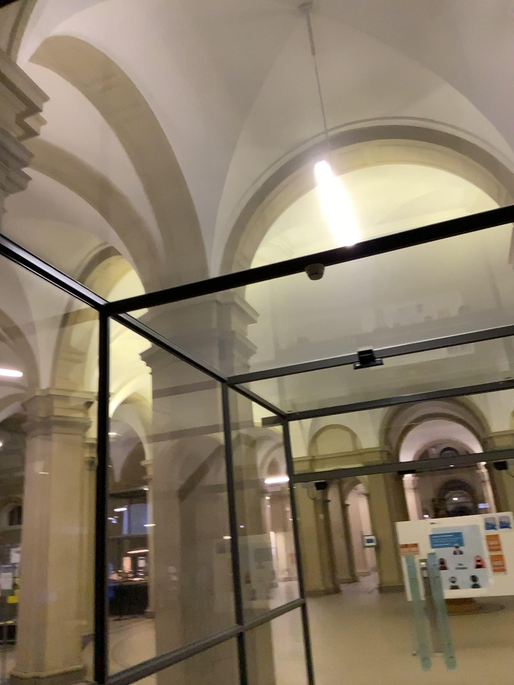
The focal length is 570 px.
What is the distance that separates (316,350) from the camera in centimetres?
486

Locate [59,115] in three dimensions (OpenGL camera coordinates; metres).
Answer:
(-0.72, 0.81, -2.09)

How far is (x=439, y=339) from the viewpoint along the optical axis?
4.78 metres

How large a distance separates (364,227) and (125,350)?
165cm

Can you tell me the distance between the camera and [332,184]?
263 cm

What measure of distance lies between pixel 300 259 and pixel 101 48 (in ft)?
5.47

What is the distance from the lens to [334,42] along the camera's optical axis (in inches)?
74.3

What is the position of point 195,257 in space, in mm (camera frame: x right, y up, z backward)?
(-335, 434, -3158)

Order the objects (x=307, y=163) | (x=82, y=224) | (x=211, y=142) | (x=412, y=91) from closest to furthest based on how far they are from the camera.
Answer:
(x=412, y=91)
(x=211, y=142)
(x=307, y=163)
(x=82, y=224)

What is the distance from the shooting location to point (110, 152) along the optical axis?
90.3 inches

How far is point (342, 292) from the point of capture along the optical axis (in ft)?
12.3

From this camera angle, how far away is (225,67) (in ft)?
6.35

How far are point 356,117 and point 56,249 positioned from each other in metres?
1.71

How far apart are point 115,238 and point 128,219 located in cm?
17

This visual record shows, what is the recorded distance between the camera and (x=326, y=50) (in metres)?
1.91

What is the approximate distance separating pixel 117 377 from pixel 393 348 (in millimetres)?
2467

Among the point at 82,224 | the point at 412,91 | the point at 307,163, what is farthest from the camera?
the point at 82,224

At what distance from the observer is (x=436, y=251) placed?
3275 mm

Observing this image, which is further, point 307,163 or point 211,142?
point 307,163

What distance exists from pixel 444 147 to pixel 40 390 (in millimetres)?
3490

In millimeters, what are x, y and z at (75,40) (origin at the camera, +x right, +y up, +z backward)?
(-563, 918, -1773)

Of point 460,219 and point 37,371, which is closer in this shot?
point 460,219

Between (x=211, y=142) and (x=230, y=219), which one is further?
(x=230, y=219)
